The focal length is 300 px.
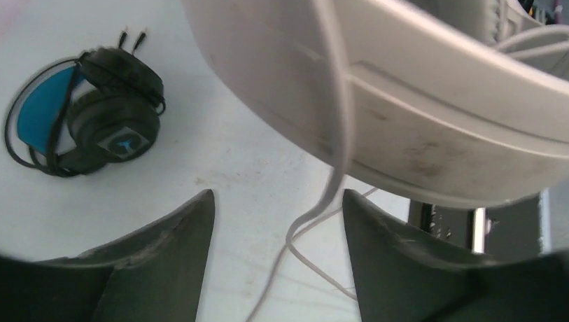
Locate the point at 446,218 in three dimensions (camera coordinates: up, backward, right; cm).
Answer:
(-6.8, -35.8, 19.4)

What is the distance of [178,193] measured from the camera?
394 mm

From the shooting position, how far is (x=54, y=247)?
379mm

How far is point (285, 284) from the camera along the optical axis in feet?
1.135

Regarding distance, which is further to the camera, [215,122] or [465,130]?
[215,122]

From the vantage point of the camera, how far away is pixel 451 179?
0.245 ft

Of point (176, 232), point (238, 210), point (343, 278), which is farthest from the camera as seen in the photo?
point (238, 210)

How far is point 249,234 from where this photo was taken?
0.369 meters

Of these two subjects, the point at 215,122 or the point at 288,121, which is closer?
the point at 288,121

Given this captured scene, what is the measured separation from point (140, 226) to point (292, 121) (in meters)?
0.370

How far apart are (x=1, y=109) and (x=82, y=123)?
9.87 inches

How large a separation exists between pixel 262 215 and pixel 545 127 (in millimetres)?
333

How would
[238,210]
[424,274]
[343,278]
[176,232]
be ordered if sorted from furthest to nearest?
[238,210] → [343,278] → [176,232] → [424,274]

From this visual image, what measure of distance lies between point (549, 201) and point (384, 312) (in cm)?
39.8

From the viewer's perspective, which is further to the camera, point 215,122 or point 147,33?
point 147,33

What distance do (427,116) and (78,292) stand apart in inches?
2.82

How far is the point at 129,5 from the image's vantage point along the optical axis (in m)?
0.522

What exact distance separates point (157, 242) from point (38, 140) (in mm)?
431

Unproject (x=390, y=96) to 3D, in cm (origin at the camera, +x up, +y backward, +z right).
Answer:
(1.3, -6.0, 2.1)

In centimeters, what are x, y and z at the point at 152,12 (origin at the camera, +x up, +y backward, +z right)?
(25.7, -51.3, -22.7)

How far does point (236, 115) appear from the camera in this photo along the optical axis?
42.9 cm

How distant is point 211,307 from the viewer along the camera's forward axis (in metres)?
0.342

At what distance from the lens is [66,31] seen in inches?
20.07
